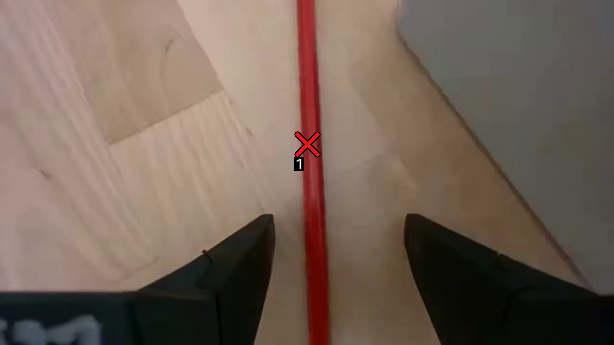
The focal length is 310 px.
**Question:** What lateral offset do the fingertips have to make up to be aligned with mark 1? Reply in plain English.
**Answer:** The TCP must translate sideways to align with mark 1, by 11 mm left.

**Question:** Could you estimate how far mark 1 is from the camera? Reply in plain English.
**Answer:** From the viewpoint of this photo, mark 1 is 114 mm away.

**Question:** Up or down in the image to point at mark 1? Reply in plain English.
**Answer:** The gripper, to aim squarely at mark 1, must move in the image up.

